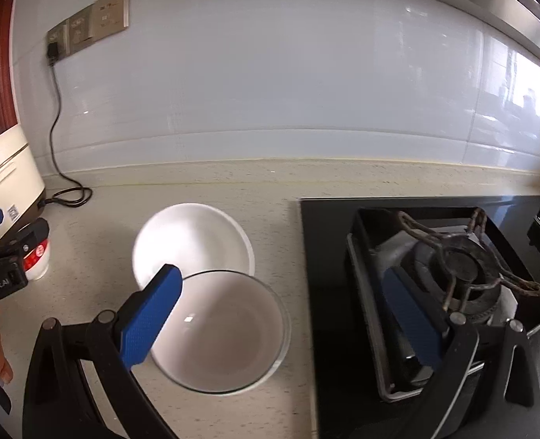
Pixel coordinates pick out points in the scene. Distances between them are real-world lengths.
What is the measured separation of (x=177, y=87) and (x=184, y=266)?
322mm

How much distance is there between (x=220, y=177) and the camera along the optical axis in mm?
443

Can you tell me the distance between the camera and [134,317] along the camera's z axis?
7.0cm

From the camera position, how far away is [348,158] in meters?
0.42

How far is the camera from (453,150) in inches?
15.46

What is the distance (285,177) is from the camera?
439 mm

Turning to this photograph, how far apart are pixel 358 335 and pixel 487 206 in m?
0.41

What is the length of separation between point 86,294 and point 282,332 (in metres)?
0.26

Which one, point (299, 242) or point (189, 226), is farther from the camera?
point (299, 242)

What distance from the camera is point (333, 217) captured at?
0.35 m

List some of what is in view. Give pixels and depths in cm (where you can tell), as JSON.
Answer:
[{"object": "white bowl", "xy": [189, 240], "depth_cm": 24.7}, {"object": "counter", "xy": [221, 416]}, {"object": "gas hob", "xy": [436, 287]}, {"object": "clear-rimmed bowl", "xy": [233, 330]}]

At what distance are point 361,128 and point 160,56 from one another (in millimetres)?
395

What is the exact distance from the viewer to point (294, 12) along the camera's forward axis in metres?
0.28

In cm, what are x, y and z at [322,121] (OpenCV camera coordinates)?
(9.2, -17.1, 39.6)

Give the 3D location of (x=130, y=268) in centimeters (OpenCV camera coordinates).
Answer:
(-18.7, 6.9, 28.3)

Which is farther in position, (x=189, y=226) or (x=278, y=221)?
(x=278, y=221)

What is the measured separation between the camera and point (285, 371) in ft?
0.62

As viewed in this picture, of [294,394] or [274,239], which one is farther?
[274,239]
